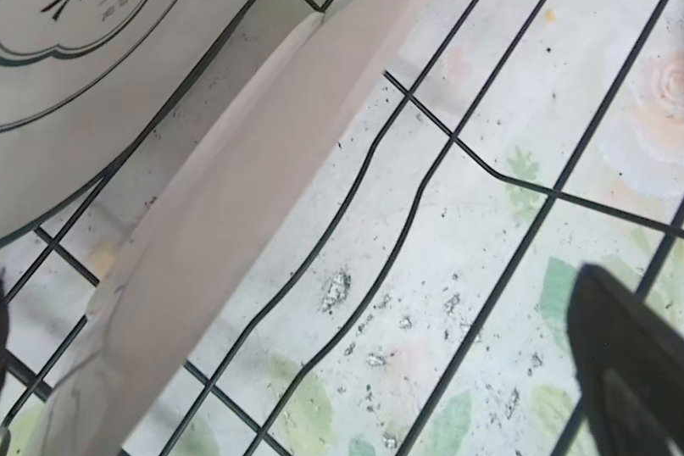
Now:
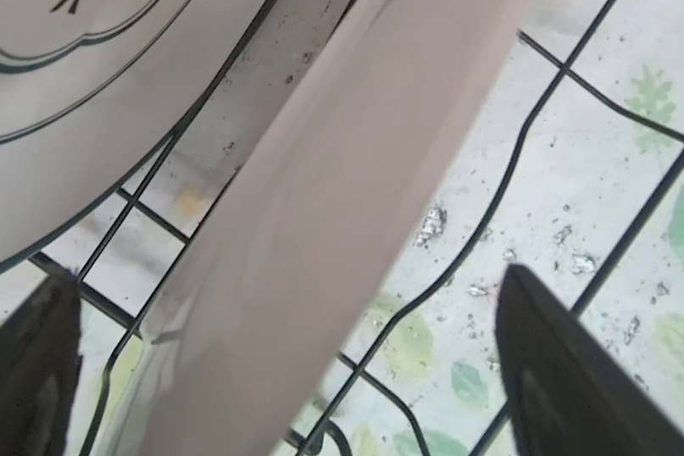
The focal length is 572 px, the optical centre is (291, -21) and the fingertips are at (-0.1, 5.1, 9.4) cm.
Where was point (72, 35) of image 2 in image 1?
[49, 42]
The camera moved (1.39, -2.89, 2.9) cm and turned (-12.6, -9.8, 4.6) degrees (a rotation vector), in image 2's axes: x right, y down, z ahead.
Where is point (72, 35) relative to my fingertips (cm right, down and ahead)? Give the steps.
In image 1: (49, 42)
Lens distortion: small
Corrected for the turn = (49, 42) rotated by (12.6, 9.8, -4.6) degrees = (159, -70)
Shift in y = -70 − 35 = -105 px
Pixels from centre = -70 − (-21) = -49 px
Depth = (focal length × move down − pixels from centre × move ahead) / shift = (572 × (-2.89) − (-49) × 2.9) / (-105) = (-1653.08 − (-142.1)) / (-105) = -1510.98 / (-105) = 14.4 cm
Right of the camera = (x − centre x) × depth / focal length = (72 − 291) × 14.4 / 572 = -5.5 cm
Down from the camera = (y − centre y) × depth / focal length = (35 − (-21)) × 14.4 / 572 = 1.4 cm
Offset = (right, down, depth) − fingertips = (-5.5, 1.4, 14.4) − (-0.1, 5.1, 9.4) = (-5.4, -3.7, 5.0) cm
Between the fingers? no
